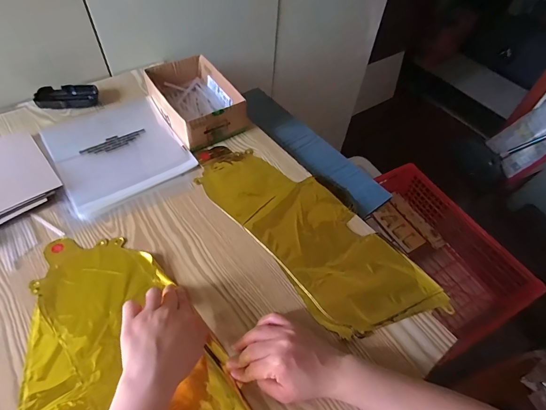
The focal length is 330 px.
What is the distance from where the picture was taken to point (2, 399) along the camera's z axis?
36.7 cm

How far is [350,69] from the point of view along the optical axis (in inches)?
57.65

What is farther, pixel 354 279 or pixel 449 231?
pixel 449 231

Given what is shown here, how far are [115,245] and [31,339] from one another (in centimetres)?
14.8

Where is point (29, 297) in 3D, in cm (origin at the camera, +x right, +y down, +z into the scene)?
(-31.6, 12.0, 43.4)

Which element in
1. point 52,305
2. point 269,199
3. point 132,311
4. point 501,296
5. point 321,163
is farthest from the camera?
point 501,296

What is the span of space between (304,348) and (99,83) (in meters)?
0.70

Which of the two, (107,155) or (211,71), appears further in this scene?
(211,71)

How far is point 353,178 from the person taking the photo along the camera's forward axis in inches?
25.50

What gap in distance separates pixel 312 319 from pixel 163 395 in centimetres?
20.5

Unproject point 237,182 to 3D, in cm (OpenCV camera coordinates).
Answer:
(-6.0, -3.8, 57.5)

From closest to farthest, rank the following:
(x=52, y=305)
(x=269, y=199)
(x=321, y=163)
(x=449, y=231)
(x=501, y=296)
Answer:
(x=52, y=305), (x=269, y=199), (x=321, y=163), (x=501, y=296), (x=449, y=231)

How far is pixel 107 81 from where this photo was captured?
742 millimetres

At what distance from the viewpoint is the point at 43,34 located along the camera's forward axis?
66.3 centimetres

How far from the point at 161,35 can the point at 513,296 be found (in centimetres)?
114.4

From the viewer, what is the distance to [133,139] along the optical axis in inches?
24.19

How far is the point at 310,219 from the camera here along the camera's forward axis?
21.06 inches

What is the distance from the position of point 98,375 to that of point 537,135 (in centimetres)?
209.5

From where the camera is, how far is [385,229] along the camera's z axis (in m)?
1.01

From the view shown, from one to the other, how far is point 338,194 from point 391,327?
0.24 metres

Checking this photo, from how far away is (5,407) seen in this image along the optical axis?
0.36 meters

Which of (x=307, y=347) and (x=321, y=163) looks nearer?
(x=307, y=347)

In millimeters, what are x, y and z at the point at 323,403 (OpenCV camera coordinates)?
(59, 229, 385)
